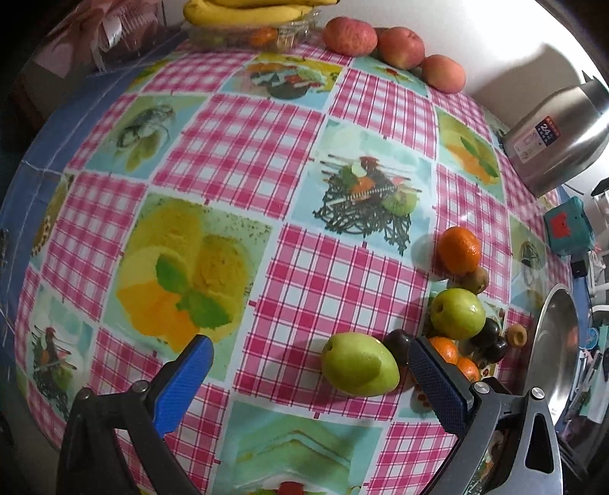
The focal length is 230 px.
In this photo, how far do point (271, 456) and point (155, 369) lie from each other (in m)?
0.104

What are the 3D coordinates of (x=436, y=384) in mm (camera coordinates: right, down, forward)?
(51, 47, 75)

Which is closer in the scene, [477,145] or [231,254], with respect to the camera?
[231,254]

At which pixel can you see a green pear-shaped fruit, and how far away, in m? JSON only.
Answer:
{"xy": [357, 363], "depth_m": 0.120}

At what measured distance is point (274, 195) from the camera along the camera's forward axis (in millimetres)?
171

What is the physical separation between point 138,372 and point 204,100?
0.260 metres

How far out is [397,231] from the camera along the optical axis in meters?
0.179

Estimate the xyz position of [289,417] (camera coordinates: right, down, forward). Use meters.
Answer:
(-0.013, 0.103, 0.138)

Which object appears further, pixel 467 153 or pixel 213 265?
pixel 467 153

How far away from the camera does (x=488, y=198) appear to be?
0.682 feet

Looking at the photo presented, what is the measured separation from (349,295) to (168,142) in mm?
213

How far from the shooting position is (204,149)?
171mm

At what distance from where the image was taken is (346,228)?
0.173 metres

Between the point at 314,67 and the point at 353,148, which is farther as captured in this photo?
the point at 314,67

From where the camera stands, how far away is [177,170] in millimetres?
164

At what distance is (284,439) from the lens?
0.435ft

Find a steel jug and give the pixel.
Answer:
(560, 140)

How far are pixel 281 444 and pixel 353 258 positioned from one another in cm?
14.7

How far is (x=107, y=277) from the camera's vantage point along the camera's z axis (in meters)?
0.138
